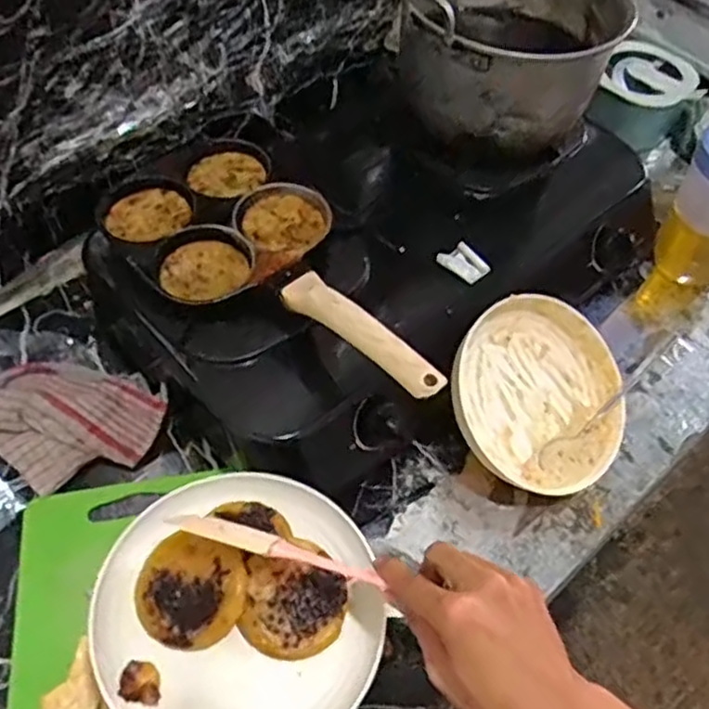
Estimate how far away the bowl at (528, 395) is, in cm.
69.0
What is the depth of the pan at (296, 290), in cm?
62.1
